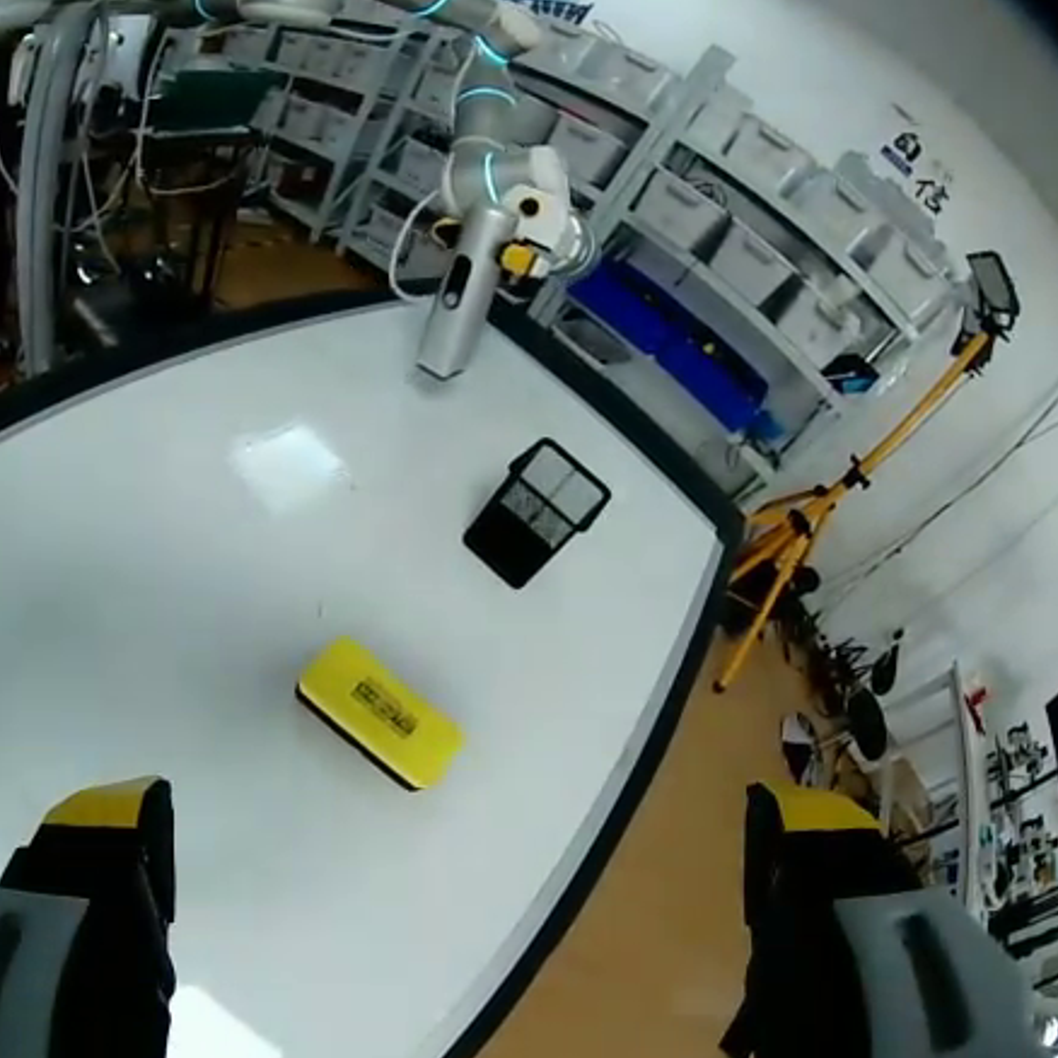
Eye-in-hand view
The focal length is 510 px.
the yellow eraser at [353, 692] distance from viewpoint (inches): 12.3
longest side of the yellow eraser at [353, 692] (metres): 0.108
